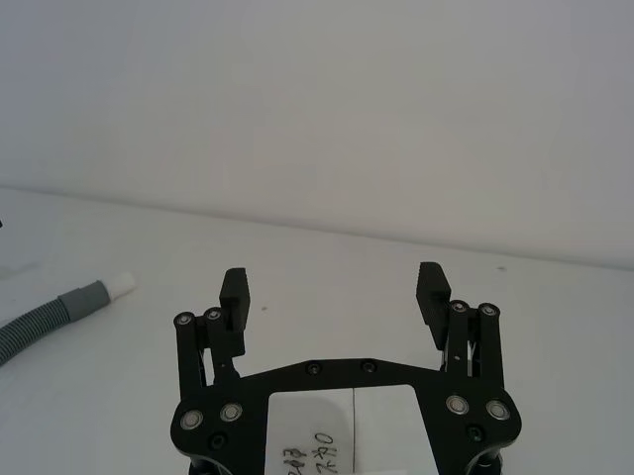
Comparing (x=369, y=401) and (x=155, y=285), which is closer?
(x=369, y=401)

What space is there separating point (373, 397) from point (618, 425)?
29.1 centimetres

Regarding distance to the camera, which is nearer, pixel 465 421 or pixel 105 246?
pixel 465 421

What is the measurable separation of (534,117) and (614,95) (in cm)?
7.2

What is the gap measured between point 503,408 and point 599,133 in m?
0.419

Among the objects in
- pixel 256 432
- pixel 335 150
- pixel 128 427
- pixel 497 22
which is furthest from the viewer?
pixel 335 150

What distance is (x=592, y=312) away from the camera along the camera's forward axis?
1.230ft

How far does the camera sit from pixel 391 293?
1.273 feet

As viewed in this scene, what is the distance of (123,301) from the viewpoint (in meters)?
0.381

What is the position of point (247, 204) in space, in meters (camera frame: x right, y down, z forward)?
(-0.096, -0.047, 0.550)

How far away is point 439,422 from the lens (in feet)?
0.349

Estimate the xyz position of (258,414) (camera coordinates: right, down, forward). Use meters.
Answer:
(-0.016, 0.050, 0.110)

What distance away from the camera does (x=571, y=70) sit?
380 millimetres

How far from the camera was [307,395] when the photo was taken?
0.114 m

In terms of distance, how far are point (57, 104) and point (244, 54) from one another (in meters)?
0.276

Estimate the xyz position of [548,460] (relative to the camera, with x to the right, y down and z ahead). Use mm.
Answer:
(163, 156, 270)

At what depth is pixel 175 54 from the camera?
1.449 feet

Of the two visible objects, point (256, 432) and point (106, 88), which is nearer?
point (256, 432)

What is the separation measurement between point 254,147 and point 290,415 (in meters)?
0.426

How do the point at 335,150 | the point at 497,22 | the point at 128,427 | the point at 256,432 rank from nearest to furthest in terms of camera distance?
the point at 256,432
the point at 128,427
the point at 497,22
the point at 335,150

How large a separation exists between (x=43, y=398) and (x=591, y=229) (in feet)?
1.946

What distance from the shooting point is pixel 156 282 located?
402 millimetres

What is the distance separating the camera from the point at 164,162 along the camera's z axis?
536mm
